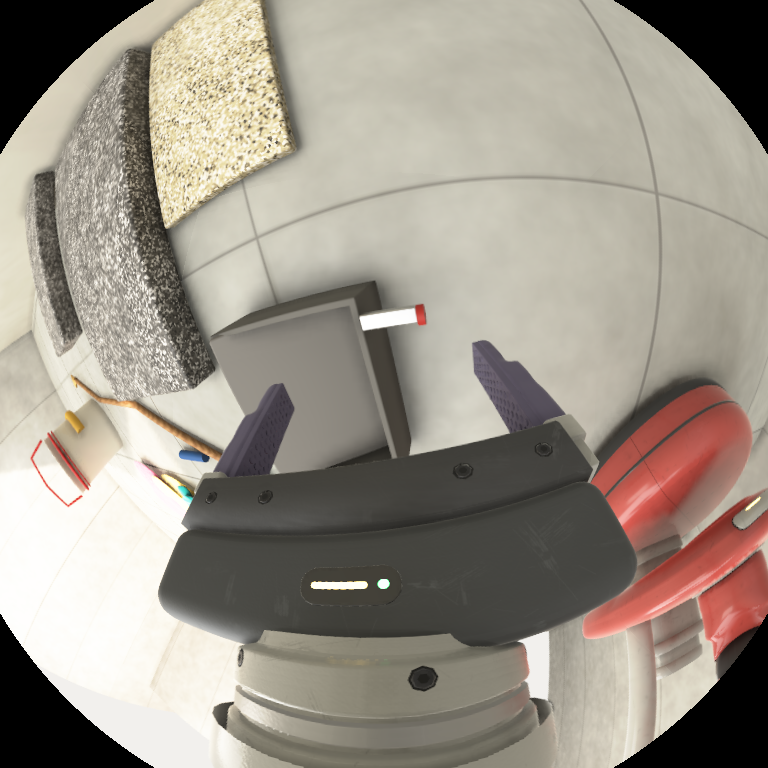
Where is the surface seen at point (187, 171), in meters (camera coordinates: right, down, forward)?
(-0.312, -0.337, 0.249)

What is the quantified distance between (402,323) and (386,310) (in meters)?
0.02

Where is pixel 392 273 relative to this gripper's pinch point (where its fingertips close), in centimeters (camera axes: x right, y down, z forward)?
(1.5, -13.9, 17.6)

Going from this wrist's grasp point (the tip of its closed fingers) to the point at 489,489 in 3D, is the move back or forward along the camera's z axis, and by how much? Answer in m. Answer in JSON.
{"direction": "back", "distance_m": 0.101}

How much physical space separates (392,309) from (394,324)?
0.01m

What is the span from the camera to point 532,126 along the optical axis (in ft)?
0.60

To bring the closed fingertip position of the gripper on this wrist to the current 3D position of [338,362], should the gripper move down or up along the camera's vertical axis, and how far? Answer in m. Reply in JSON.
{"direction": "up", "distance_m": 0.026}

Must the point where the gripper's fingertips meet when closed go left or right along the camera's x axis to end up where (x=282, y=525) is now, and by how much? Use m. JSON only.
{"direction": "left", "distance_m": 0.020}

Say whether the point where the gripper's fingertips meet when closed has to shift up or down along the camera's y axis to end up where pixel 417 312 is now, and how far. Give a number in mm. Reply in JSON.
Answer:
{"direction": "up", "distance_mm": 59}

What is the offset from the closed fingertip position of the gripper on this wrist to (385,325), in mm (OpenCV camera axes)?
(5, -52, 99)

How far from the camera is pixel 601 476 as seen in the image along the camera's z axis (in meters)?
0.37

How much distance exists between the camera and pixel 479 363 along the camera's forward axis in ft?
0.45

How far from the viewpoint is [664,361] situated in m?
0.29

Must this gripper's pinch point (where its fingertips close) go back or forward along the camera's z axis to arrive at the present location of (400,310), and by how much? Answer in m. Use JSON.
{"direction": "forward", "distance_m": 0.088}

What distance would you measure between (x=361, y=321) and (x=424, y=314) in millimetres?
61

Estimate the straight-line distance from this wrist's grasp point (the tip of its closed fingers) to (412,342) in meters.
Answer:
0.23

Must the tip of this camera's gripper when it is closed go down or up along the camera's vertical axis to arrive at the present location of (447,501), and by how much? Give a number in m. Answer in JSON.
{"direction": "down", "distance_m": 0.028}

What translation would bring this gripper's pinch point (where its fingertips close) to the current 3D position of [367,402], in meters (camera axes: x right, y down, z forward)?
(-0.022, 0.032, 0.262)

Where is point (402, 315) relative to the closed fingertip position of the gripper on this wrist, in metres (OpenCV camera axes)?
(0.021, -0.059, 0.090)

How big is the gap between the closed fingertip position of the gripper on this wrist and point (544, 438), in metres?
0.11
